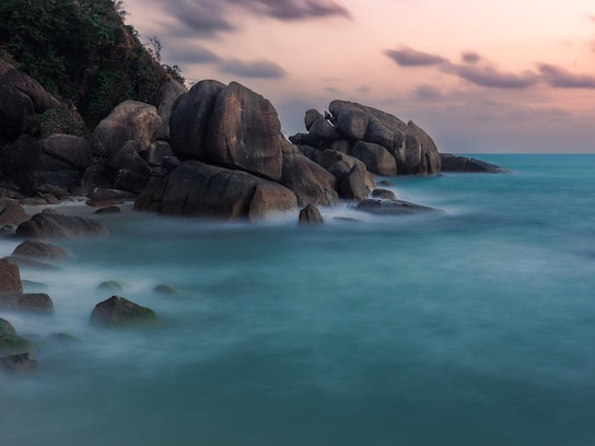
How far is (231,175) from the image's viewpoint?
18032 millimetres

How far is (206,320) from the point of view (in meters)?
8.72

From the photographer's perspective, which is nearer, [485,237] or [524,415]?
[524,415]

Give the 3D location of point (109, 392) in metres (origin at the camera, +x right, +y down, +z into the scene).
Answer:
(-1.82, 1.65, 6.11)

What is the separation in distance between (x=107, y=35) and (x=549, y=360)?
26.5 m

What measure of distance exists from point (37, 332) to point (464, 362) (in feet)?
16.8

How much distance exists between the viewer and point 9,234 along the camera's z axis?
14105 millimetres

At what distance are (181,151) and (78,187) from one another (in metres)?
5.60

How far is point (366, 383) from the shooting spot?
21.6 ft

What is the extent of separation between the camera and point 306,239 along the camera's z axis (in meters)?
15.9

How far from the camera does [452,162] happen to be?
53903 millimetres

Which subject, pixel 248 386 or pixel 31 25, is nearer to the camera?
pixel 248 386

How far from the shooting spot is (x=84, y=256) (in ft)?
42.0

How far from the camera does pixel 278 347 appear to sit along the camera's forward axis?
7756mm

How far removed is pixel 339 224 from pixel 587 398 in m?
12.5

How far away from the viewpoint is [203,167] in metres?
18.6

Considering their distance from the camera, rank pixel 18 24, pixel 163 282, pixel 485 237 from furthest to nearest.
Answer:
pixel 18 24 > pixel 485 237 > pixel 163 282

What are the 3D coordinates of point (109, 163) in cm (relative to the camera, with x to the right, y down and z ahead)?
(-705, -224, 2372)

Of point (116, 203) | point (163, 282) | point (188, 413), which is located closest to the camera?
point (188, 413)

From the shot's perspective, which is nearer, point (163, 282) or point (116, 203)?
point (163, 282)

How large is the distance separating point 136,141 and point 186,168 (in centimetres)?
701

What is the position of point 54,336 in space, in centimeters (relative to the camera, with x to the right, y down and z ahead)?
(-290, 135, 752)

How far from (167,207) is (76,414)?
43.6 feet
